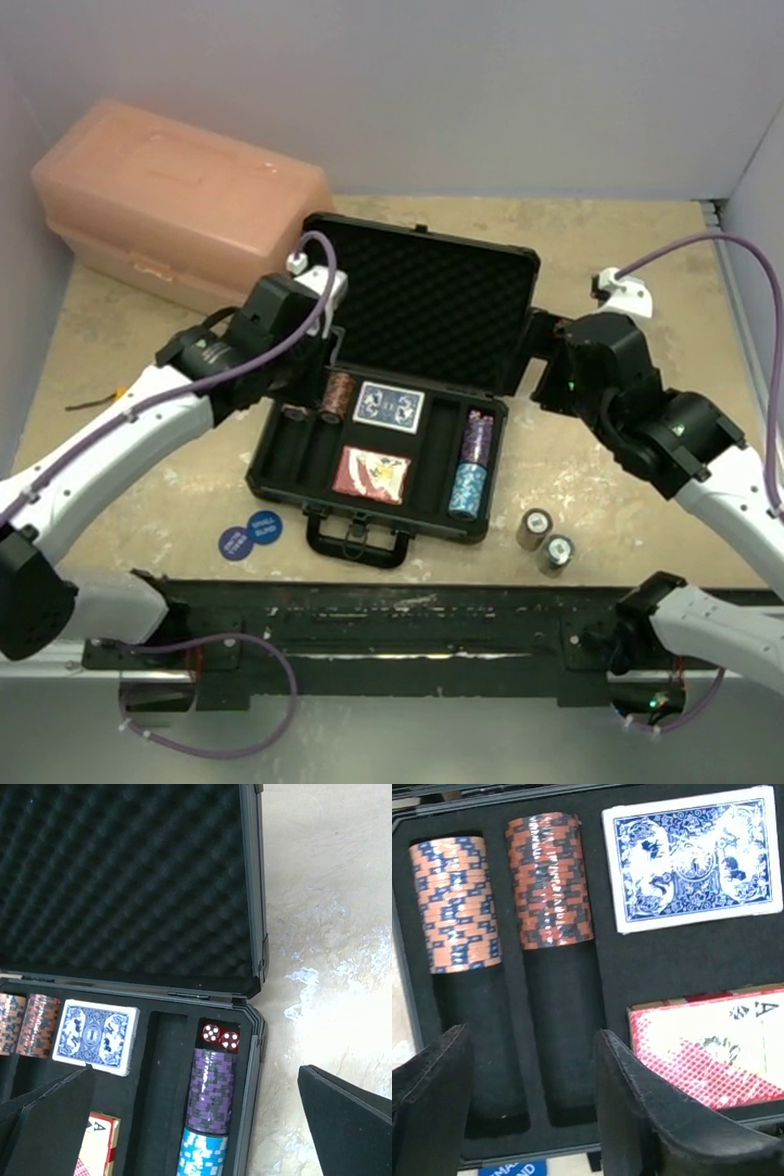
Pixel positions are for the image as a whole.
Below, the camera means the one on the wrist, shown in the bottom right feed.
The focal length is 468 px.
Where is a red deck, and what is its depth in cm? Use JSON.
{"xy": [717, 1044], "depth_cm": 25.8}
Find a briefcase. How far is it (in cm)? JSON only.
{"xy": [398, 913], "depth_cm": 25.3}
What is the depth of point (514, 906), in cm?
25.2
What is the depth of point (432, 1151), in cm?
9.7
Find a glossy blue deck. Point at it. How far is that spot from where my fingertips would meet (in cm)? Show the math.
Where the fingertips would meet: pixel (532, 1037), depth ≈ 14.8 cm
Glossy blue deck: pixel (694, 857), depth ≈ 24.5 cm
Forward = object depth - fingertip depth = 24.5 - 14.8 = 9.7 cm
Right of the fingertips ≈ 8.0 cm
Down from the fingertips ≈ -7.9 cm
Total distance = sqrt(forward^2 + right^2 + down^2) = sqrt(9.7^2 + 8.0^2 + (-7.9)^2) = 14.8 cm
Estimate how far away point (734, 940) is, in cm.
25.7
